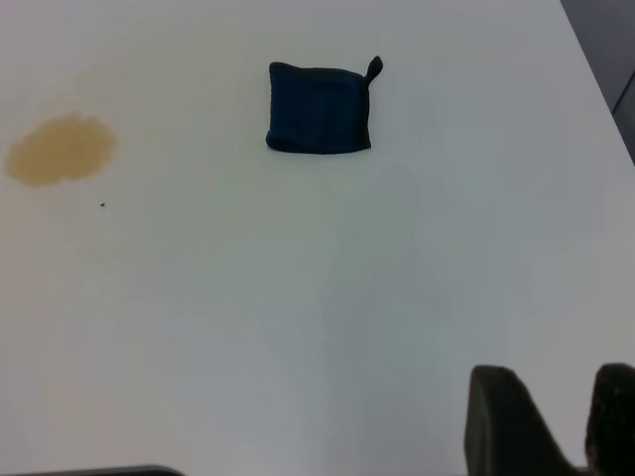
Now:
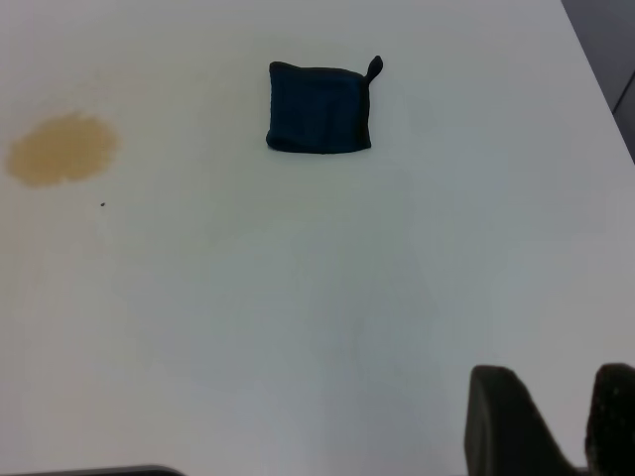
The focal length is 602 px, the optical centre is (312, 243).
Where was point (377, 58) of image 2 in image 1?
[376, 58]
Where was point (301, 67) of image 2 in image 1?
[301, 68]
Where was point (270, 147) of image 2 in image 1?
[270, 147]
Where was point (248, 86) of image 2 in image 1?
[248, 87]
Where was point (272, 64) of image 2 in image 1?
[272, 65]
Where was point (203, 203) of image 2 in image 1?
[203, 204]
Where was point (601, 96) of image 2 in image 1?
[601, 96]
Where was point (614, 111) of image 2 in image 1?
[614, 112]
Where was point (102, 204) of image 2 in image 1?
[102, 205]
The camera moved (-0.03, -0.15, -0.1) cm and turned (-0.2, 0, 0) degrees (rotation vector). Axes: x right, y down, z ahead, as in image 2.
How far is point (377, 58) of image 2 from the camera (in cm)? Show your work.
Same point in image 1: (376, 58)
Lens distortion: small
Without the rotation = (376, 58) rotated by (0.2, 0, 0) degrees = (376, 56)
Disparity in y = 56 - 58 = -2 px, too small to triangulate
Depth by eye ≈ 68.2 cm
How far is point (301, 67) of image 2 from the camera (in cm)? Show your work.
Same point in image 1: (301, 68)
Lens distortion: small
Without the rotation = (301, 68) rotated by (0.2, 0, 0) degrees = (301, 66)
Disparity in y = 66 - 67 = -1 px, too small to triangulate
Depth by eye ≈ 66.9 cm
